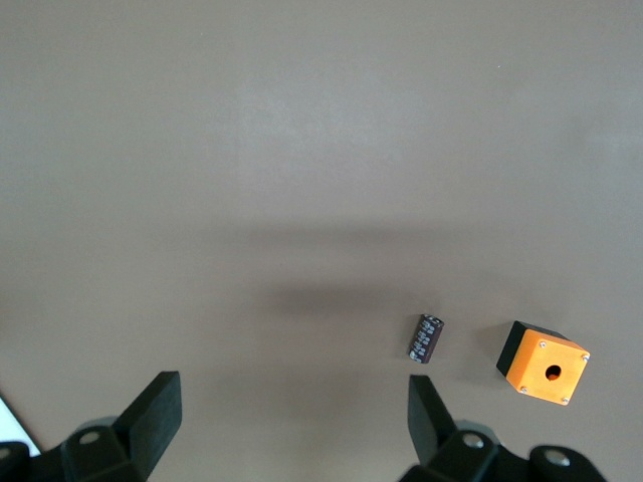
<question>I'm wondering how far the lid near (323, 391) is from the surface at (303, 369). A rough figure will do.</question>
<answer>Not visible.</answer>
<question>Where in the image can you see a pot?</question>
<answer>Not in frame.</answer>
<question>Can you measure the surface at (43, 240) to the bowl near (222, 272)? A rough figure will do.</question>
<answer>Bowl not found.</answer>
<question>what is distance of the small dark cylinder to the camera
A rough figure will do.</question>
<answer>52 cm.</answer>
